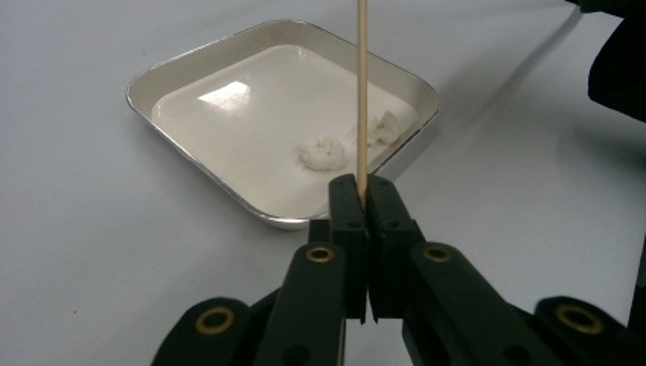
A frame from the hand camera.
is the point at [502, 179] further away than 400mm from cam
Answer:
no
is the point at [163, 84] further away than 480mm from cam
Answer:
no
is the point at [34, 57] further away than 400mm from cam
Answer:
no
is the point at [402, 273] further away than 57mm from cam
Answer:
yes
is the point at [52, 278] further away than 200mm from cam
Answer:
no
